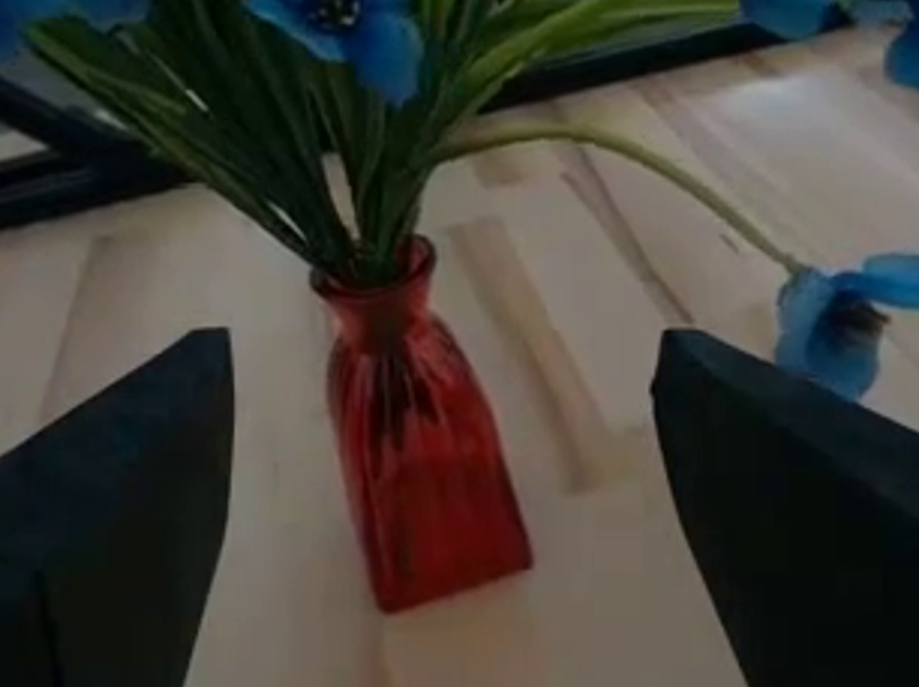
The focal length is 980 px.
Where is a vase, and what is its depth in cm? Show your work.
Position in the image: (424, 469)
Edge pixels: (339, 444), (483, 402)
Apparent span = sqrt((483 - 339)^2 + (444 - 402)^2) = 150 px
Physical span: about 4.5 cm
Distance = focal length * physical span / apparent span = 980 * 4.5 / 150 = 29.4 cm
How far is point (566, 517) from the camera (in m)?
0.323
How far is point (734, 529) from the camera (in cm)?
8.9
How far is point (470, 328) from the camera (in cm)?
42.6
